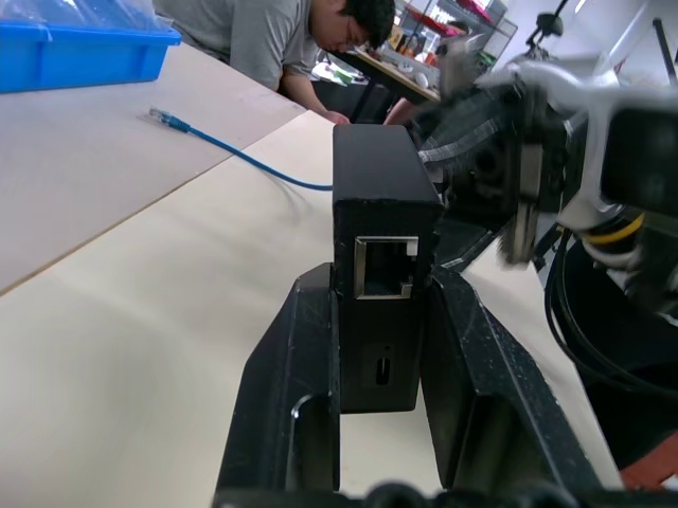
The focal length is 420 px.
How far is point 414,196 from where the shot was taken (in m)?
0.075

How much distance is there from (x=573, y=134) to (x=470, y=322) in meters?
0.106

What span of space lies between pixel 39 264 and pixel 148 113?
0.814 feet

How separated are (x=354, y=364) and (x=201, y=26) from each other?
4.399 feet

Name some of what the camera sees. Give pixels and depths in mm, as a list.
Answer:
- box (379, 296): 82 mm

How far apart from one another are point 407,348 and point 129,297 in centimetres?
19.6

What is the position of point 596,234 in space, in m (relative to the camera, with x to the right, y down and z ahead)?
(0.118, -0.010, 0.189)

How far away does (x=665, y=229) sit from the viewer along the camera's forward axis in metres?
0.152

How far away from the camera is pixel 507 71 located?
0.481 feet

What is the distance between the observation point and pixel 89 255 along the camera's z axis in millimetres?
244

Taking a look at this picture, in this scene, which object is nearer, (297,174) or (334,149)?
(334,149)

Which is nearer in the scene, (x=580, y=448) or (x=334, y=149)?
(x=580, y=448)

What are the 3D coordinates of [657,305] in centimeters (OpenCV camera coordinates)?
(13.0, 2.0, 16.9)

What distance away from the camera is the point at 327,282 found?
0.086m

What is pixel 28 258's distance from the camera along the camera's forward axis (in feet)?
0.737

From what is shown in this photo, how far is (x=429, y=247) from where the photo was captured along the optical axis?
3.08 inches

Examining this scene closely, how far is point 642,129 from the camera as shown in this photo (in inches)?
5.56

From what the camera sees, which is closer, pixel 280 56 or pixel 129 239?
pixel 129 239
